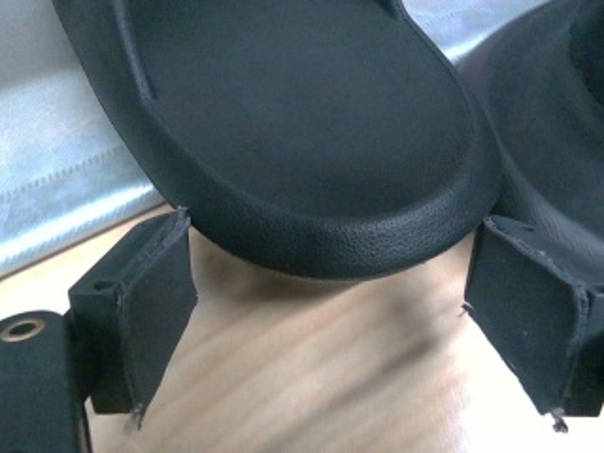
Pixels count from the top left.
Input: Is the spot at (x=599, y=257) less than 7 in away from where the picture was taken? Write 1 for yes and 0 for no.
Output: 1
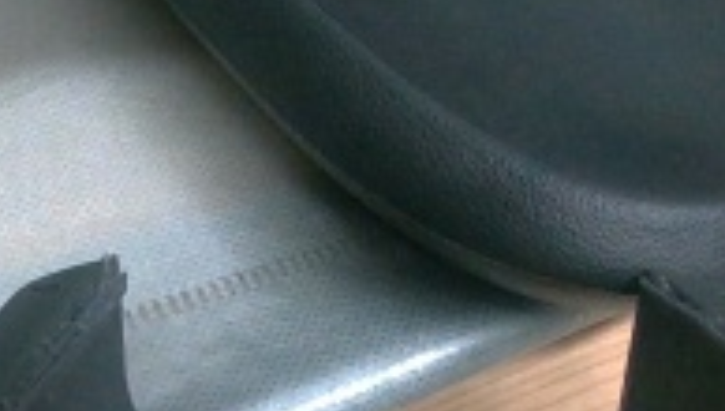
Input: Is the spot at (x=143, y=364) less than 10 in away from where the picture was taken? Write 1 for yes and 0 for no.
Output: 1
